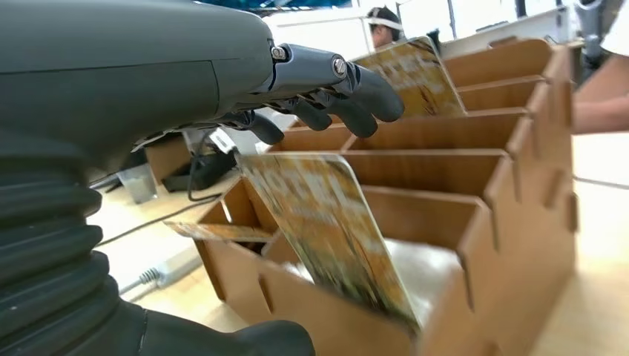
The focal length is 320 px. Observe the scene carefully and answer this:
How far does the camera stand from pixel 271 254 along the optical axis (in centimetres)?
17.7

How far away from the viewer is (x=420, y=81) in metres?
0.162

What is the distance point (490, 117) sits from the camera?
0.501 feet

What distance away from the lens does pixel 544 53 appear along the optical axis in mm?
166

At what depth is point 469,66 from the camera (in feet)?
0.634

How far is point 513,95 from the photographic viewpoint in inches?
6.45

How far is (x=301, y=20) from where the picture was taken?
17.86 inches

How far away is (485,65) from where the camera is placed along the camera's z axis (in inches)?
7.37

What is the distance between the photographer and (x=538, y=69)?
169 millimetres
